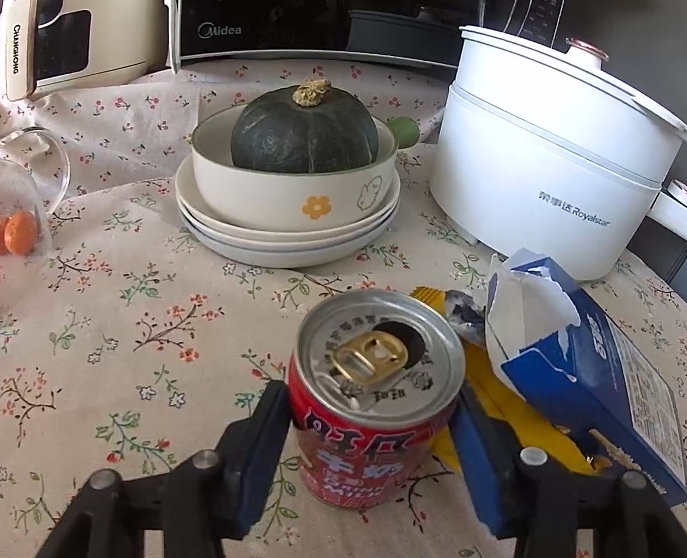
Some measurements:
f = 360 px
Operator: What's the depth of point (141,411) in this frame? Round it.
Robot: 16cm
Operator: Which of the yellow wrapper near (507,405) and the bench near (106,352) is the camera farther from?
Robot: The bench
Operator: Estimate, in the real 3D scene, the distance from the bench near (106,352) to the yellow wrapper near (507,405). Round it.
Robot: 21cm
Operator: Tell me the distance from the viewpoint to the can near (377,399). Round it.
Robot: 9cm
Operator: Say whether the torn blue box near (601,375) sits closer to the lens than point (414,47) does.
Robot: Yes
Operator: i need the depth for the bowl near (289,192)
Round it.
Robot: 20cm
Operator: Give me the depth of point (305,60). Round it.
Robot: 34cm
